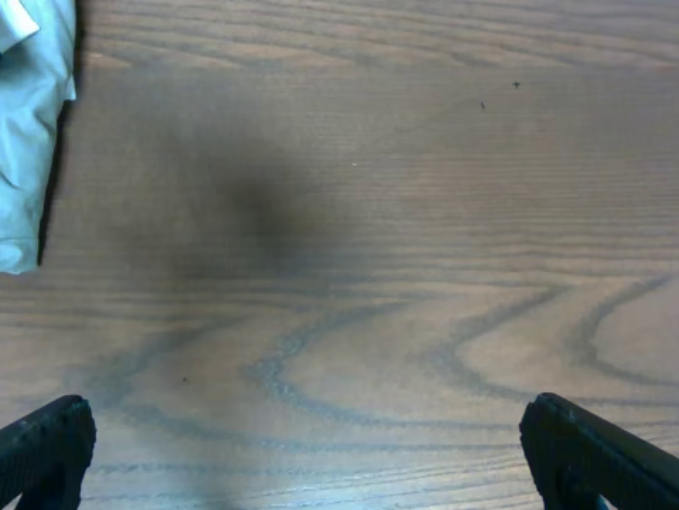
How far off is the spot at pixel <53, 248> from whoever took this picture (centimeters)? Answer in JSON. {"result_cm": 26.4}
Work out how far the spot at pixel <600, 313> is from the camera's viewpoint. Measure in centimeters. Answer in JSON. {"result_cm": 32.0}
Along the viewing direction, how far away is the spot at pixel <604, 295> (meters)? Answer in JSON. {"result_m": 0.324}
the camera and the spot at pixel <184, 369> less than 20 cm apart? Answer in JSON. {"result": false}
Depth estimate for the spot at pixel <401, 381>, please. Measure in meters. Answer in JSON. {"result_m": 0.280}
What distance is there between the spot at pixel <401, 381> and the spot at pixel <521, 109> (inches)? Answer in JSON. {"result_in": 9.0}
